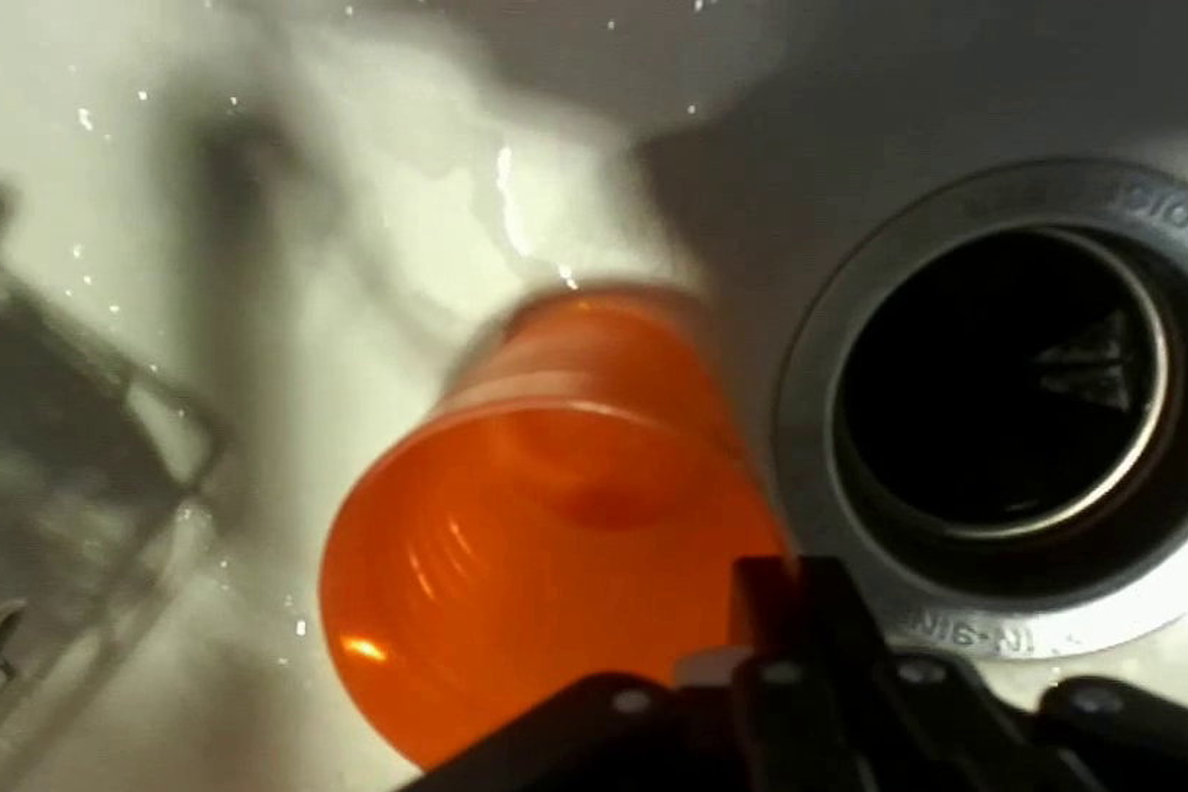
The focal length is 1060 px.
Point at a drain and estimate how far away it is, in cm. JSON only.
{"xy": [1049, 384], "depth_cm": 24.5}
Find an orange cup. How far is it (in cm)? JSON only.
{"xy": [547, 526], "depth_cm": 23.5}
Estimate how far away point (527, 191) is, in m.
0.228
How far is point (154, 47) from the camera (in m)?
0.222
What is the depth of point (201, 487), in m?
0.253
